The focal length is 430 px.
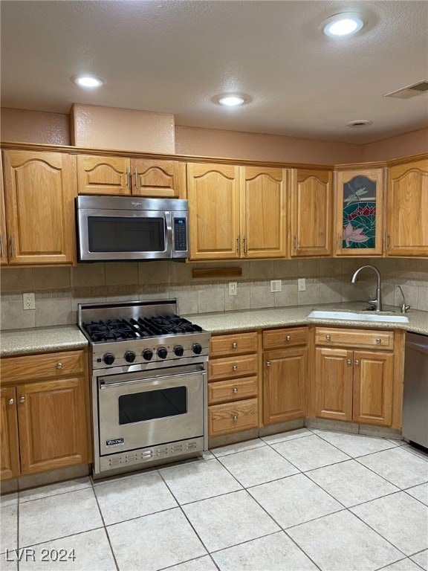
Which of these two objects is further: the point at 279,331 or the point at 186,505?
the point at 279,331

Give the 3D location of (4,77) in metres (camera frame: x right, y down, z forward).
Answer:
(-1.18, -1.17, 2.44)

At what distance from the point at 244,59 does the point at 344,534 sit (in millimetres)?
2520

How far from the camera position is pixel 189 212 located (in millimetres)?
3223

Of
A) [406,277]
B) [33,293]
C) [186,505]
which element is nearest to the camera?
[186,505]

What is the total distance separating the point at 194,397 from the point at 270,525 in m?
0.93

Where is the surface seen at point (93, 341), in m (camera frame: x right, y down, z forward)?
(-0.74, 0.34, 2.64)

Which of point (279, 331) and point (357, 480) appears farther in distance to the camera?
point (279, 331)

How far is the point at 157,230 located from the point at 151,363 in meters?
0.93

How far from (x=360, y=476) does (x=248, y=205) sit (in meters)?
2.07

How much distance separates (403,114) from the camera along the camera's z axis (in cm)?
327

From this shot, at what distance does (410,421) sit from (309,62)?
2.48m

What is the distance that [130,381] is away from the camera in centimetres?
273

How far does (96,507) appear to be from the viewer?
2.46 meters

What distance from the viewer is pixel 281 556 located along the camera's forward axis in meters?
2.05

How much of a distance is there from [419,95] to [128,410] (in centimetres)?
280

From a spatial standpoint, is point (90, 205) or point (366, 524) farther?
point (90, 205)

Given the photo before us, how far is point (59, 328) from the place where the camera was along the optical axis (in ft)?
10.1

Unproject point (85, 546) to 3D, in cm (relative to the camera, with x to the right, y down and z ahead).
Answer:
(-63, 129, 213)

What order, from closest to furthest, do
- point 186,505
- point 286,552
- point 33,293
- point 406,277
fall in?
point 286,552 < point 186,505 < point 33,293 < point 406,277

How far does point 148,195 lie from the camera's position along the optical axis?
303 centimetres

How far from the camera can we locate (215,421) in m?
3.10

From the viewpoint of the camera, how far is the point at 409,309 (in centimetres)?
375
